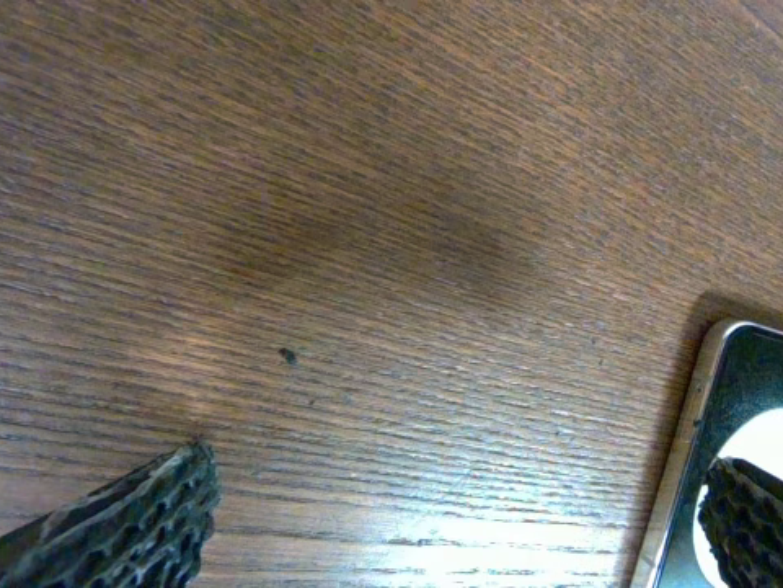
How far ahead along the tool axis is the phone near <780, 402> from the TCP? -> 4.9 cm
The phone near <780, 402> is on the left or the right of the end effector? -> right
